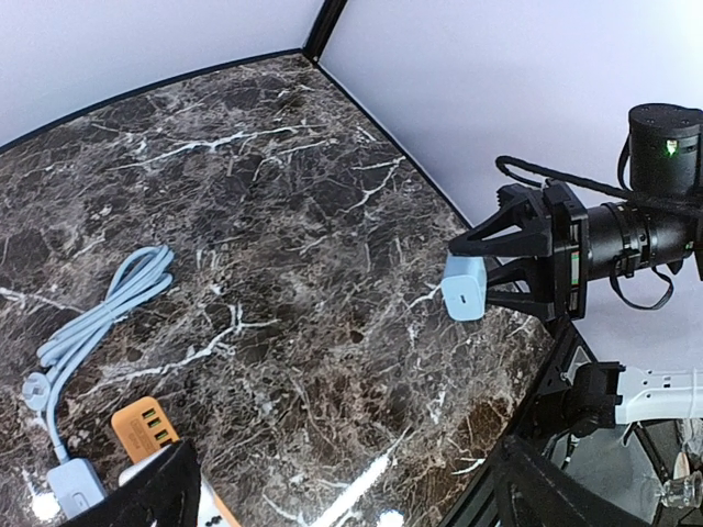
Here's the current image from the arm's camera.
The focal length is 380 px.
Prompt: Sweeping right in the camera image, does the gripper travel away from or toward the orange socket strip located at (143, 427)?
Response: Away from.

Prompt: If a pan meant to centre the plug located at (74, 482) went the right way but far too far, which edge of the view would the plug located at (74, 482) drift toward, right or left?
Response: Right.

